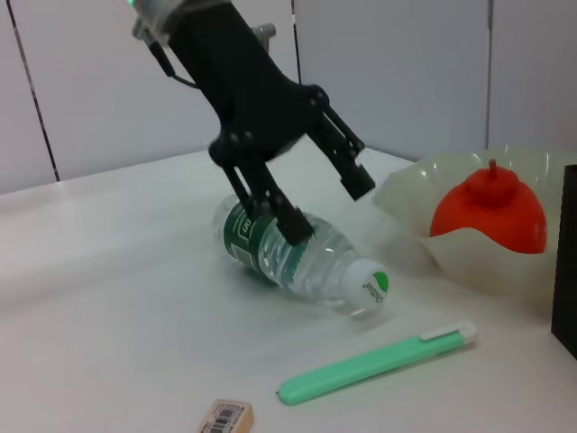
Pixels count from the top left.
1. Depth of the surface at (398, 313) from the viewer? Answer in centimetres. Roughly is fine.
39 centimetres.
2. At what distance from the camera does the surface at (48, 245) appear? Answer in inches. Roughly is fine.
22 inches.
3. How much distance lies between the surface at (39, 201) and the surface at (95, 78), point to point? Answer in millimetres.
198 millimetres.
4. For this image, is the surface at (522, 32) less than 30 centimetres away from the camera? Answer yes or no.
No.
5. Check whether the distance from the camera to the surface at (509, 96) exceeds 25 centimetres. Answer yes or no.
Yes.
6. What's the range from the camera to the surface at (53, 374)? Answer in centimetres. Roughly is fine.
36 centimetres.
